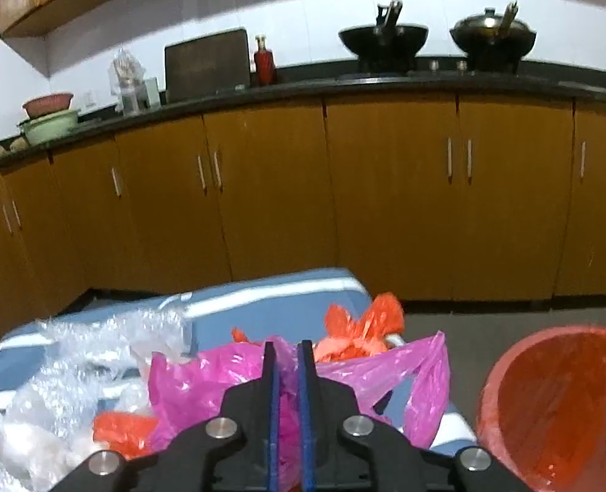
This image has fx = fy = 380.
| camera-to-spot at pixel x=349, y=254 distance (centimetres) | 119 |
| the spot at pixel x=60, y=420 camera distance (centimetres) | 26 |
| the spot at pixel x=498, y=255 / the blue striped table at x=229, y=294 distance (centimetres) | 93 |
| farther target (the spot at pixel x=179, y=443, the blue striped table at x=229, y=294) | blue striped table at x=229, y=294 |
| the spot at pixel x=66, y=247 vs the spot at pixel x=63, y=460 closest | spot at pixel x=63, y=460 |
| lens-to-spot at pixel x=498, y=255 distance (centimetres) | 108 |
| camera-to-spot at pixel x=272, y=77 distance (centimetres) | 149 |
